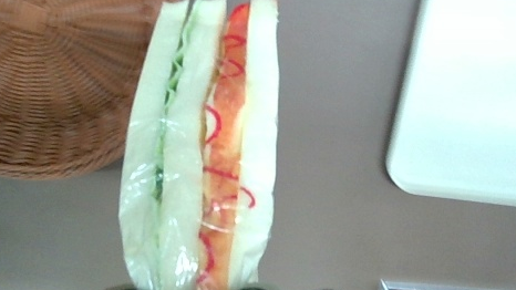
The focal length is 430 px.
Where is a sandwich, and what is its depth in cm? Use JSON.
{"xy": [196, 203], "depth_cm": 12.4}
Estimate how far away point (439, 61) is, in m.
0.421
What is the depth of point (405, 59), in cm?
42.2
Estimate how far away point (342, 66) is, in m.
0.425
